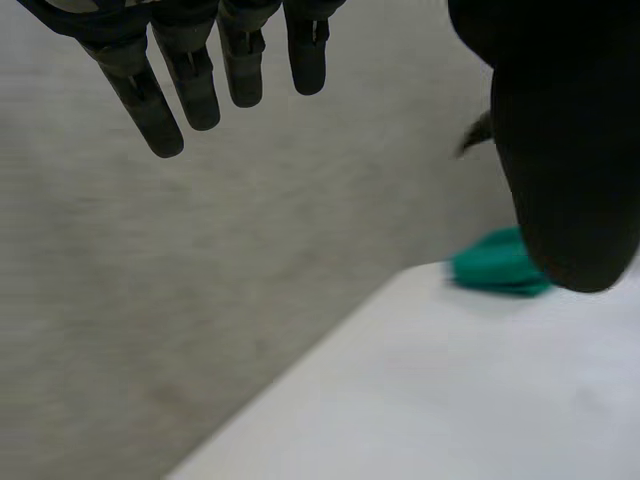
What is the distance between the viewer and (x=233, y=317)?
27.72 inches

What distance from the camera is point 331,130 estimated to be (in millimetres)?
940

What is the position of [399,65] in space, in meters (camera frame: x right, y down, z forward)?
(0.233, -0.527, 1.158)

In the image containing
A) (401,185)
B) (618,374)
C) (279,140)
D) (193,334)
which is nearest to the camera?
(618,374)

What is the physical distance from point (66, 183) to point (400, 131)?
830 millimetres

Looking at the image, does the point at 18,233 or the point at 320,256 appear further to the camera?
the point at 320,256

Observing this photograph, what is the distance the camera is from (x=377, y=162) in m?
1.021

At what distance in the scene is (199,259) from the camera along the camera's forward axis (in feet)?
2.243

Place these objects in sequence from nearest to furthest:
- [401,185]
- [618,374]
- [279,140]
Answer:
[618,374], [279,140], [401,185]

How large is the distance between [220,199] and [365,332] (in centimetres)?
36.8

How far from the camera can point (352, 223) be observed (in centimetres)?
92.9

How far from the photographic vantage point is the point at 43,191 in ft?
1.834

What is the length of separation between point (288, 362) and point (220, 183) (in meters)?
0.365

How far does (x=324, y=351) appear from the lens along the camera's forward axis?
29.67 inches

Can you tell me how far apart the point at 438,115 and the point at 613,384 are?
103.6cm

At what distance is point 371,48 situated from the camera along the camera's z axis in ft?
3.570

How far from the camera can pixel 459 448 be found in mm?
375

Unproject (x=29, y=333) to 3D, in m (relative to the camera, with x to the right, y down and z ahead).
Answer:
(-0.391, 0.121, 0.521)

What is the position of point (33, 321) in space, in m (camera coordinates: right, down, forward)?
(-0.389, 0.106, 0.526)

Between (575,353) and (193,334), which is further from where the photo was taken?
(193,334)

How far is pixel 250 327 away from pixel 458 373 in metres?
0.383

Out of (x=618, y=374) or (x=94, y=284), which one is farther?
(x=94, y=284)

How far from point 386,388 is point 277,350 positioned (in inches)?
10.96
